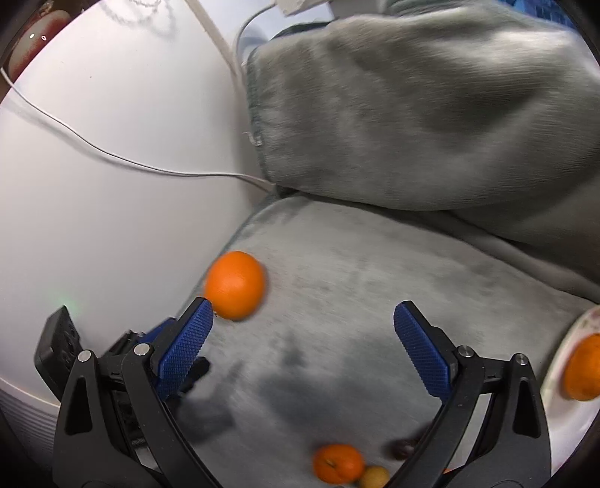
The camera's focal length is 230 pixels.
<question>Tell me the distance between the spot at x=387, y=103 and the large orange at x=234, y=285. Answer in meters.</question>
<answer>I'd say 0.21 m.</answer>
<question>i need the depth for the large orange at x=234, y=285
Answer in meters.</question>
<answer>Approximately 0.22 m.</answer>
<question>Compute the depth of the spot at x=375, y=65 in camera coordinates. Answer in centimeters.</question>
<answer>13 cm, roughly.</answer>
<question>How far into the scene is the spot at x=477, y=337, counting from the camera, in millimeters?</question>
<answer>Approximately 140 mm.</answer>
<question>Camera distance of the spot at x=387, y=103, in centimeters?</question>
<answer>15 cm or so.</answer>
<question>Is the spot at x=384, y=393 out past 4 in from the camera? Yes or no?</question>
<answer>yes</answer>
